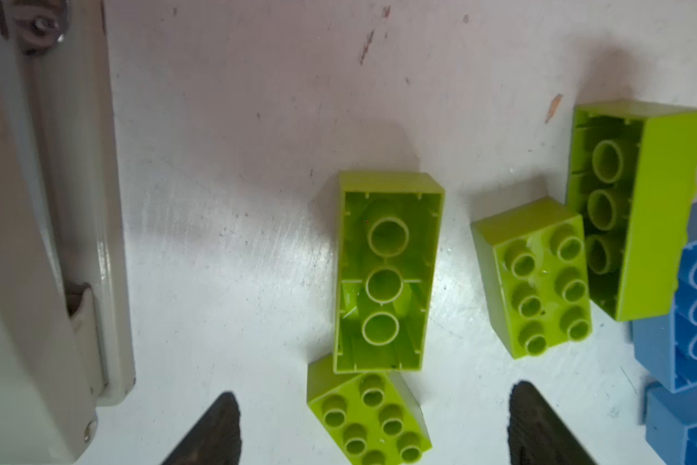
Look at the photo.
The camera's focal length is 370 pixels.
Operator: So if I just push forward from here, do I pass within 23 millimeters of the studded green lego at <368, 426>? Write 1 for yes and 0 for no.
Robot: 0
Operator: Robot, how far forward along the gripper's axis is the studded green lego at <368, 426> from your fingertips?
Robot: Approximately 31 millimeters.
